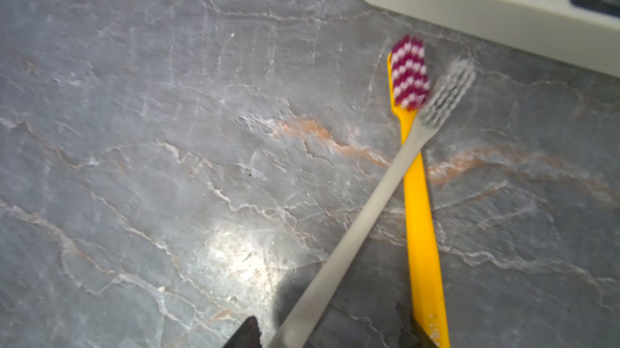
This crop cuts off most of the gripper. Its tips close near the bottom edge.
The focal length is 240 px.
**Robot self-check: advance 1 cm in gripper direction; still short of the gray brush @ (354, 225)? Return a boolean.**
true

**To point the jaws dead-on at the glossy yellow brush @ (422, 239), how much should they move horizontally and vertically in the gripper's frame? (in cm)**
right: 3.7 cm and up: 3.2 cm

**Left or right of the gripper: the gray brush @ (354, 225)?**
right

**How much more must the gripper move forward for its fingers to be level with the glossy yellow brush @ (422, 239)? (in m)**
0.015 m

